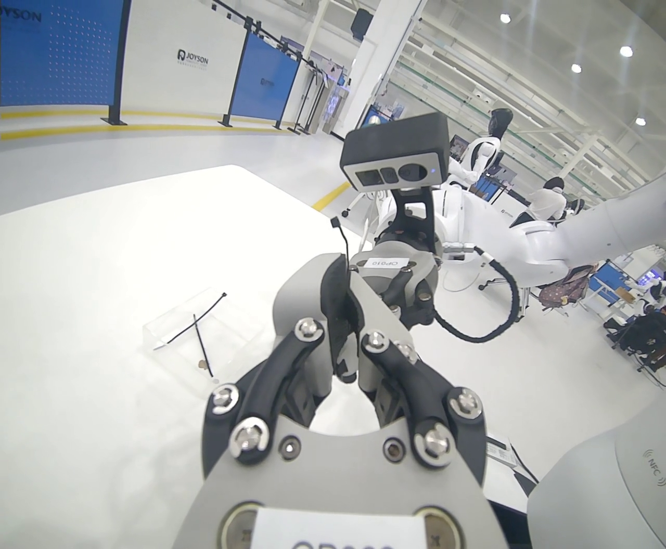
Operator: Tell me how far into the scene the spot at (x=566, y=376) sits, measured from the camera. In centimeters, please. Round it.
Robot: 206 centimeters or so.
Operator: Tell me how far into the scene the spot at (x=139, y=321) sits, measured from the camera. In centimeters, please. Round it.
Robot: 29 centimeters or so.
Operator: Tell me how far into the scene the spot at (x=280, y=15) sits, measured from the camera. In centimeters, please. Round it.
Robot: 401 centimeters or so.
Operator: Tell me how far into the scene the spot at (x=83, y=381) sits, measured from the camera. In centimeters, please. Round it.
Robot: 22 centimeters or so.
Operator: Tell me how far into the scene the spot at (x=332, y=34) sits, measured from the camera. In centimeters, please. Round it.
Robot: 434 centimeters or so.
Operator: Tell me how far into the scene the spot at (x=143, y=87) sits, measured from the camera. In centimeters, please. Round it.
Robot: 187 centimeters or so.
